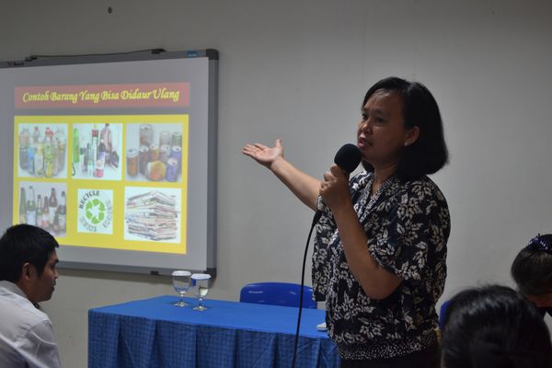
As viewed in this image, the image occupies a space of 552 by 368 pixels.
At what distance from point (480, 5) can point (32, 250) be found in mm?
2609

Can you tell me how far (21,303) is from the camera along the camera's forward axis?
6.10ft

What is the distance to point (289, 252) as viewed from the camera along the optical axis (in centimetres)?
408

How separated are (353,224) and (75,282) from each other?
3.56 m

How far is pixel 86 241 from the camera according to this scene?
4539 mm

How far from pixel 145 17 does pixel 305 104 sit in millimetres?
1264

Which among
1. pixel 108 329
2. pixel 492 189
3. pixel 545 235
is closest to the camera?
pixel 545 235

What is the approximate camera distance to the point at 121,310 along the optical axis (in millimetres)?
2994

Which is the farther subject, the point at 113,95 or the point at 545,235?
the point at 113,95

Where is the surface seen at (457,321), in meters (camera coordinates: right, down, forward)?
(0.22, 0.16, 0.82)

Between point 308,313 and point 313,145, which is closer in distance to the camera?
point 308,313

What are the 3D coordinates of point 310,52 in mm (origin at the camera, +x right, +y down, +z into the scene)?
(200, -759, 3982)

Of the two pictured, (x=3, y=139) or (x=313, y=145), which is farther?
(x=3, y=139)

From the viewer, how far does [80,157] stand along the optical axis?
4555 mm

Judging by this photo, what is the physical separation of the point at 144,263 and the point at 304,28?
1.77 meters

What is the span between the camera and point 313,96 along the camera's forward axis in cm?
398

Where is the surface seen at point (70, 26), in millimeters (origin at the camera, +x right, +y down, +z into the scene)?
(-1395, -1071, 4668)

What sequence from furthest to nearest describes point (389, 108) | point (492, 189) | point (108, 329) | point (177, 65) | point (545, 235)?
point (177, 65), point (492, 189), point (108, 329), point (545, 235), point (389, 108)

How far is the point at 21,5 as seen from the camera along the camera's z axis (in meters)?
4.84

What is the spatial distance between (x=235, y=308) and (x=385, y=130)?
1.67 meters

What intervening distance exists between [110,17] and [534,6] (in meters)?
2.63

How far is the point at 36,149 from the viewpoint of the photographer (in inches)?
184

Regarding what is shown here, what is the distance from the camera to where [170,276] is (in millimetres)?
4320
